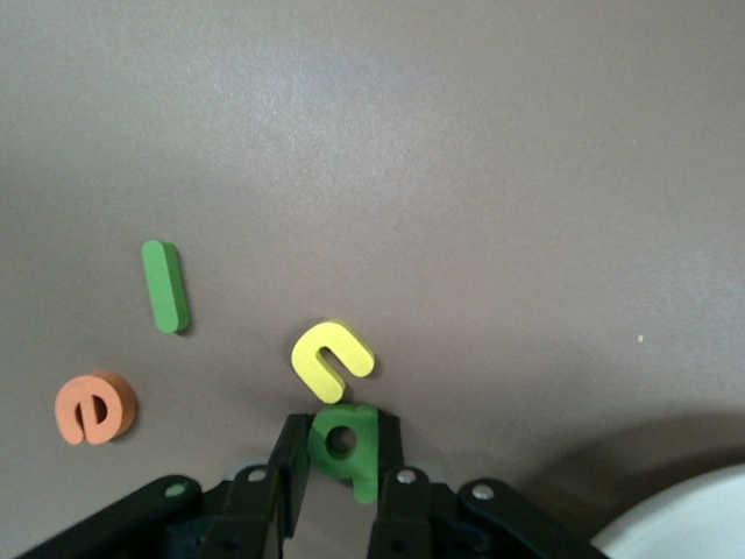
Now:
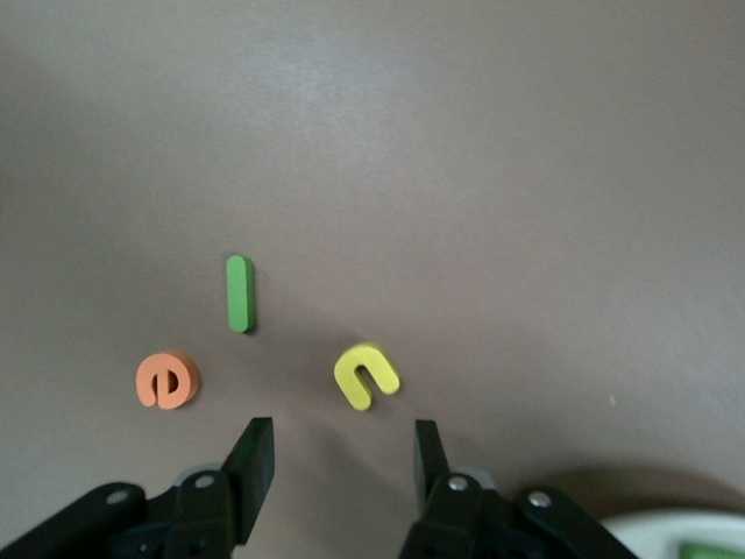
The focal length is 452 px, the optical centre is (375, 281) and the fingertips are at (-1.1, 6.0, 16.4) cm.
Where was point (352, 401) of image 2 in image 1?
[319, 393]
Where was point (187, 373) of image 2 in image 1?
[117, 395]
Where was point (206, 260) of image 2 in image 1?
[116, 254]
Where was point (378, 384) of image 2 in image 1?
[348, 367]
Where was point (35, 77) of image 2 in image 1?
out of view
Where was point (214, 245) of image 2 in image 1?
[123, 234]
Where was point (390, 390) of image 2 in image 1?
[363, 372]
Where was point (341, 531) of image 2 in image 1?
out of view
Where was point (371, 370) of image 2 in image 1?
[337, 351]
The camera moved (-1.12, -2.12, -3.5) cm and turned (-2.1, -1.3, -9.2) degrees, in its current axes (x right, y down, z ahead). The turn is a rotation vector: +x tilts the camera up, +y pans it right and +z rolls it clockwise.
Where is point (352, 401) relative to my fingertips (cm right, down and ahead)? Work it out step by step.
Same point in image 1: (319, 393)
Lens distortion: small
With the camera's turn undone = (319, 393) rotated by (2.1, 1.3, 9.2) degrees = (314, 366)
Parallax in x = 314 − 352 = -38 px
Pixels from centre = 314 − 375 = -61 px
Depth = (focal length × move right − pixels from centre × move ahead) ÷ parallax = (452 × (-1.12) − (-61) × (-3.5)) ÷ (-38) = (-506.24 − 213.5) ÷ (-38) = -719.74 ÷ (-38) = 18.9 cm
Right of the camera = (x − centre x) × depth ÷ focal length = (352 − 375) × 18.9 ÷ 452 = -1.0 cm
Down from the camera = (y − centre y) × depth ÷ focal length = (401 − 281) × 18.9 ÷ 452 = 5.0 cm
Offset = (right, down, depth) − fingertips = (-1.0, 5.0, 18.9) − (-1.1, 6.0, 16.4) = (0.1, -1.0, 2.5) cm
Between the fingers? no
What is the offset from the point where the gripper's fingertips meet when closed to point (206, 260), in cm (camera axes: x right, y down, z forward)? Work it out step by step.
Same point in image 1: (116, 254)
Lens distortion: small
With the camera's turn undone = (116, 254) rotated by (2.1, 1.3, 9.2) degrees = (137, 198)
Parallax in x = 137 − 206 = -69 px
Pixels from centre = 137 − 375 = -238 px
Depth = (focal length × move right − pixels from centre × move ahead) ÷ parallax = (452 × (-1.12) − (-238) × (-3.5)) ÷ (-69) = (-506.24 − 833) ÷ (-69) = -1339.24 ÷ (-69) = 19.4 cm
Right of the camera = (x − centre x) × depth ÷ focal length = (206 − 375) × 19.4 ÷ 452 = -7.3 cm
Down from the camera = (y − centre y) × depth ÷ focal length = (260 − 281) × 19.4 ÷ 452 = -0.9 cm
Offset = (right, down, depth) − fingertips = (-7.3, -0.9, 19.4) − (-1.1, 6.0, 16.4) = (-6.2, -6.9, 3.0) cm
Between the fingers? no
